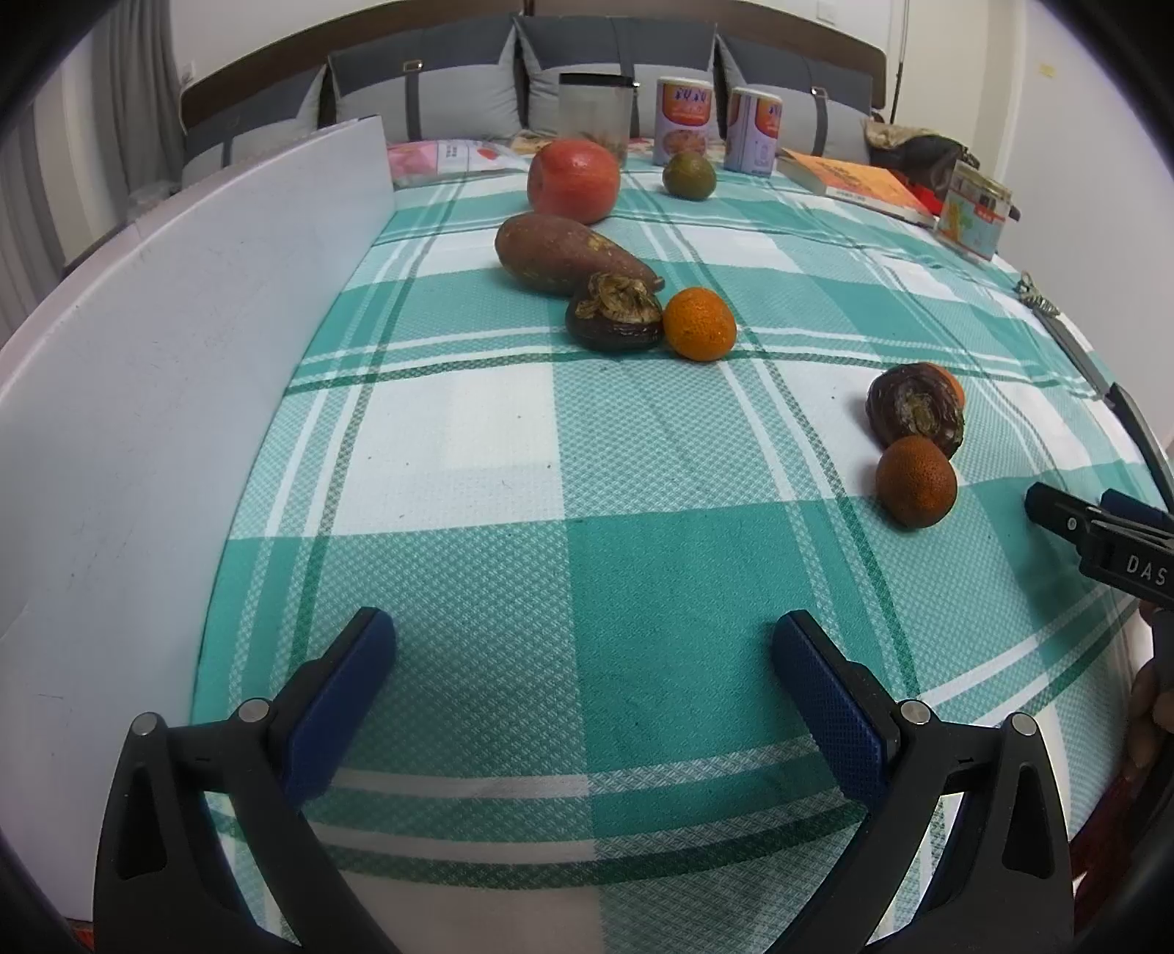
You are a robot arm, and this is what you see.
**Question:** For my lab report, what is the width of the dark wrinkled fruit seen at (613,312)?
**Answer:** roughly 39 mm

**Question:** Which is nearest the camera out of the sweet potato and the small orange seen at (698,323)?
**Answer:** the small orange

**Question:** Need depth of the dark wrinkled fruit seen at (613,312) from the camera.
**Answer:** roughly 171 mm

